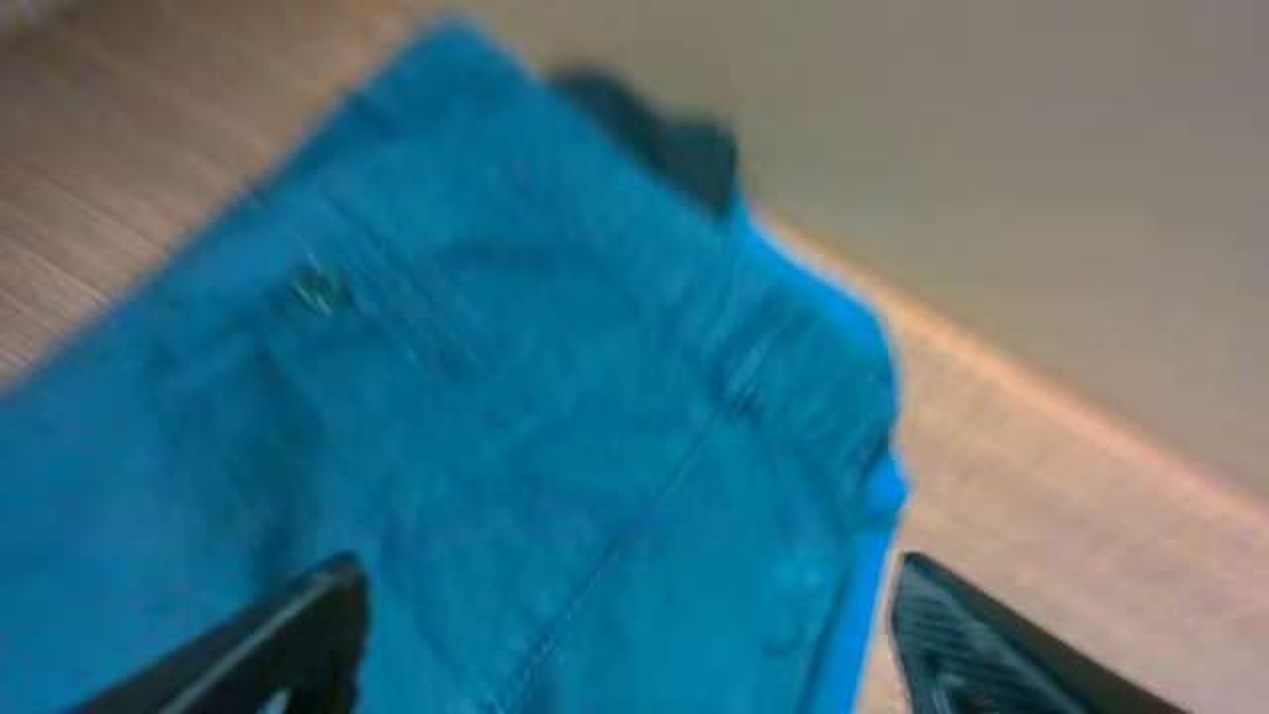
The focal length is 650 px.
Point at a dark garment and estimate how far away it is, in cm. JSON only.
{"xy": [685, 149], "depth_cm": 28.2}
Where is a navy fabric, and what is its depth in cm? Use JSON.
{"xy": [461, 369], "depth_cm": 22.2}
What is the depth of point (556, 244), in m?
0.246
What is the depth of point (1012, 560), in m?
0.248
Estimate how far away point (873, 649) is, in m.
0.228
